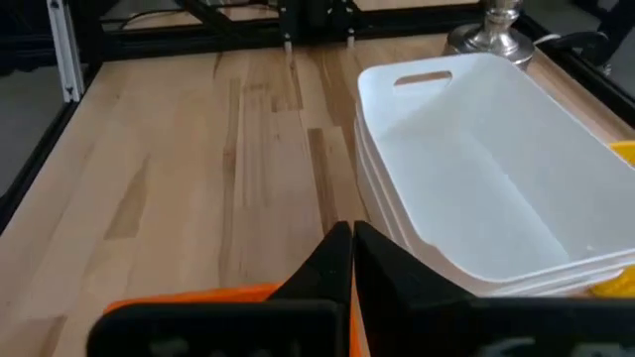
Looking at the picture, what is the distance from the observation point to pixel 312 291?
0.06 metres

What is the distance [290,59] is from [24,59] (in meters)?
0.47

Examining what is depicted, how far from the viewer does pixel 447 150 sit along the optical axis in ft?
1.27

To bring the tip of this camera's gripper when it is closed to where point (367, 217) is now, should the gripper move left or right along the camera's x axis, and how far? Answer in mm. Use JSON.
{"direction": "right", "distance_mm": 34}

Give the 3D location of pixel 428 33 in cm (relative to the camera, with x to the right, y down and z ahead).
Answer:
(19.4, -27.3, 59.7)

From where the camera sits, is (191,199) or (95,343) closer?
(95,343)

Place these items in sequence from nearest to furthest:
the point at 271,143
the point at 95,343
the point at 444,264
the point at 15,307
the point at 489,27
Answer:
the point at 95,343, the point at 444,264, the point at 15,307, the point at 271,143, the point at 489,27

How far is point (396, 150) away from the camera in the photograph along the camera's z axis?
0.39 metres

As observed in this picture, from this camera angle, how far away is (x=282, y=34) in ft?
1.83

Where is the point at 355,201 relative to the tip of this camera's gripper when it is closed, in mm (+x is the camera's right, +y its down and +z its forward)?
(23, 5, 237)

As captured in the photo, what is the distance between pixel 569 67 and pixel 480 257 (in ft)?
1.31

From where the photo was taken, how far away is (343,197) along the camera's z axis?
1.150ft

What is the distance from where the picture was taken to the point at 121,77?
1.720 feet

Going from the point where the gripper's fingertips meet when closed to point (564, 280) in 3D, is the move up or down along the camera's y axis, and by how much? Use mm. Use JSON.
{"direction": "down", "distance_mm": 36}

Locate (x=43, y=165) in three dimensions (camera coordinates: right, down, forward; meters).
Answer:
(-0.350, -0.018, 0.396)

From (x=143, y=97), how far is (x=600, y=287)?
589mm

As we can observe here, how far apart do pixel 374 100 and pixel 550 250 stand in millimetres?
214

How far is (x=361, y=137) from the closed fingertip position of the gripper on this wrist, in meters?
0.18

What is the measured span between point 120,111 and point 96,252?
23.9 cm

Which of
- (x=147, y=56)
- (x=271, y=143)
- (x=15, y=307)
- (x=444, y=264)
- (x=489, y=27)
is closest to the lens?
(x=444, y=264)

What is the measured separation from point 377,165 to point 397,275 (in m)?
0.19

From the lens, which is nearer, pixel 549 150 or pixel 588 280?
pixel 588 280

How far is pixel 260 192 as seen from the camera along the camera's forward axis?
0.36 meters

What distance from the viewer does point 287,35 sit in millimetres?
555

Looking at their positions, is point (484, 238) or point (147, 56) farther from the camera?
point (147, 56)

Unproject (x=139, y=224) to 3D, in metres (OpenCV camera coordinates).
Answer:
(-0.192, 0.047, 0.333)

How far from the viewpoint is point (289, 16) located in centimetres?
54.5
